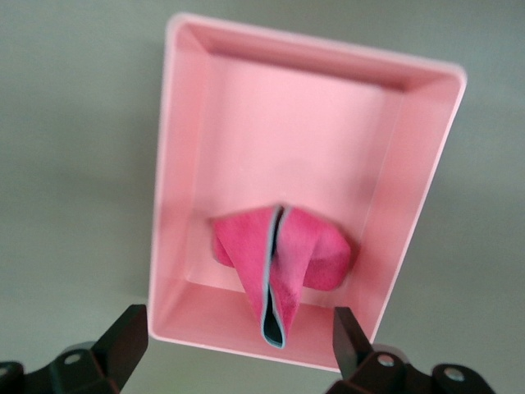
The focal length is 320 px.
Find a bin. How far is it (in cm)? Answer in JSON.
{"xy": [193, 139], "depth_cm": 35.5}
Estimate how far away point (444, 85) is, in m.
0.274
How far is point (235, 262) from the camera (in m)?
0.382
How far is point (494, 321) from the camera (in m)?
0.435
